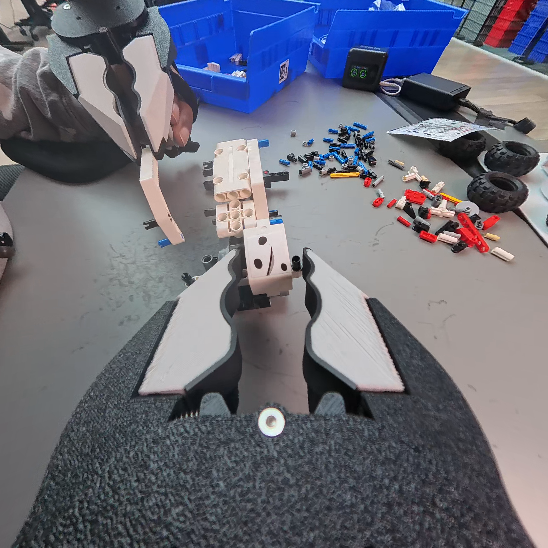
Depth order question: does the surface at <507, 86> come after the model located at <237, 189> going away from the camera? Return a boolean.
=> True
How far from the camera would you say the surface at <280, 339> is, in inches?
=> Roughly 7.1 inches.
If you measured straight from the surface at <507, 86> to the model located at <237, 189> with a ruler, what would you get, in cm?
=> Roughly 403.5 centimeters.
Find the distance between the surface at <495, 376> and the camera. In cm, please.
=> Roughly 17.0 centimeters.
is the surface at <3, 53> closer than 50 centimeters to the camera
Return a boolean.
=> True
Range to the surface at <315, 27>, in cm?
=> Roughly 57.5 centimeters.
